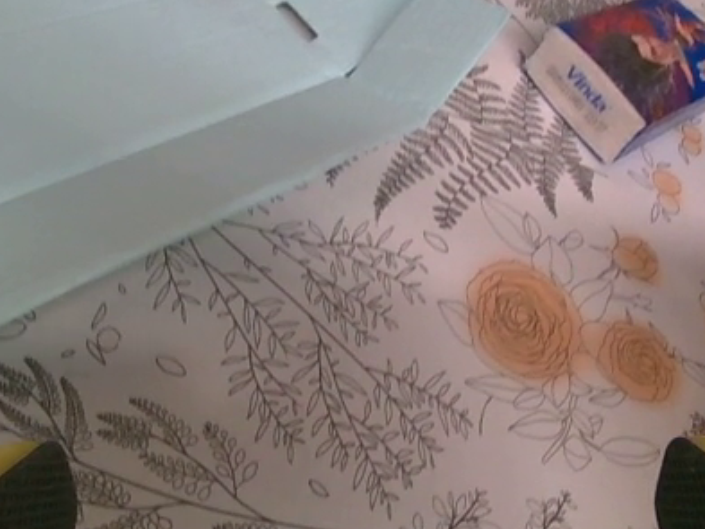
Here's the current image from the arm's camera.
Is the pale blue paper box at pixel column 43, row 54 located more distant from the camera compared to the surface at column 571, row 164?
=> no
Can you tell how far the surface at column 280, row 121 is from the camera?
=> 20.7 cm
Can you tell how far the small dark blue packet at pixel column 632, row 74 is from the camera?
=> 24.8 cm
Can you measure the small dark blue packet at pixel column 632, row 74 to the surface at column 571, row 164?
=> 3.8 cm
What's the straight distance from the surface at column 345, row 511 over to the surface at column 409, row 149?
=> 11.8 cm
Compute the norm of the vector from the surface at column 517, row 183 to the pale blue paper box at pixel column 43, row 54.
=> 15.9 cm
